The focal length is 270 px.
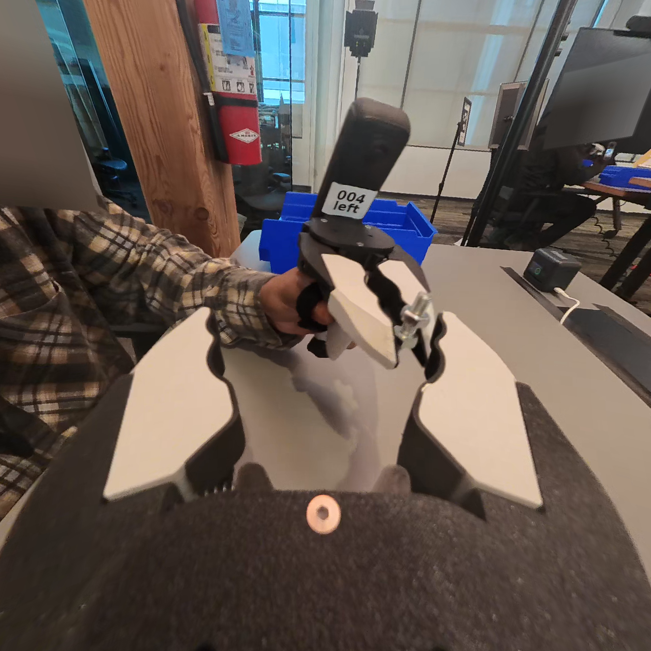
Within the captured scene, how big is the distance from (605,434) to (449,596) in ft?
1.170

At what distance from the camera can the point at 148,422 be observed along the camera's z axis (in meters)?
0.069

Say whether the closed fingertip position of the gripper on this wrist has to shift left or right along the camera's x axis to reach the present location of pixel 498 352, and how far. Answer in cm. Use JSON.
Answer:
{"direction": "right", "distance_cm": 23.1}

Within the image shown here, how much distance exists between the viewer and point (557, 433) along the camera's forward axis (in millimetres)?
69

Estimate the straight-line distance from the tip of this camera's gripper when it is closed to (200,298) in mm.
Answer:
249

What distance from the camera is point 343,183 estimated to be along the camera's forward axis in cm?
21.0

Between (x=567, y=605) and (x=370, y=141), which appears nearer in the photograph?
(x=567, y=605)

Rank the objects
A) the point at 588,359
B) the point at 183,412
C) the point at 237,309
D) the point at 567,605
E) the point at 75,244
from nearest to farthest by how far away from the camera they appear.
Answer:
the point at 567,605, the point at 183,412, the point at 237,309, the point at 75,244, the point at 588,359

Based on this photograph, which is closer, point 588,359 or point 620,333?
point 588,359

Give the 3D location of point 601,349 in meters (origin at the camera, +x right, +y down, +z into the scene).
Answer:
(0.390, 0.033, 0.385)

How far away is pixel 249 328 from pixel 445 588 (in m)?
0.290

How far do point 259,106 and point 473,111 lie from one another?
316.9 cm

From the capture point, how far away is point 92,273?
35.1 cm

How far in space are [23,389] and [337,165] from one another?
1.111 feet

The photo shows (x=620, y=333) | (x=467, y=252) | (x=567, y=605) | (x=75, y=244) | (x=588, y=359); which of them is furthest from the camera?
(x=467, y=252)

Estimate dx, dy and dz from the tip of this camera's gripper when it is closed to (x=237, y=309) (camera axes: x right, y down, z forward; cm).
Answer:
(-9.8, -0.8, 16.1)

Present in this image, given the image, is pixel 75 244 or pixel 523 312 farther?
pixel 523 312

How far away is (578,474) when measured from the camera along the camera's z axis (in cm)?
6.0

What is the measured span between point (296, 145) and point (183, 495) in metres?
5.102

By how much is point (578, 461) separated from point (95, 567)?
9.8 centimetres

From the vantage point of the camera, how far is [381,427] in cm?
26.5

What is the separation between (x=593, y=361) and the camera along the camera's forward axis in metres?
0.364

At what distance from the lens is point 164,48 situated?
0.526 meters

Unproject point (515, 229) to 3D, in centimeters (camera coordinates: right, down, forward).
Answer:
(152.0, -77.0, 218.9)

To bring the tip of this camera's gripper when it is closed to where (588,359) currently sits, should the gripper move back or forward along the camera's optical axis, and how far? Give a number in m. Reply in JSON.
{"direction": "forward", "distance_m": 0.222}

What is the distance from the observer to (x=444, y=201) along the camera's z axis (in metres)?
4.736

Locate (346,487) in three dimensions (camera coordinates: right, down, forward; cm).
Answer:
(1.7, 13.0, 21.9)
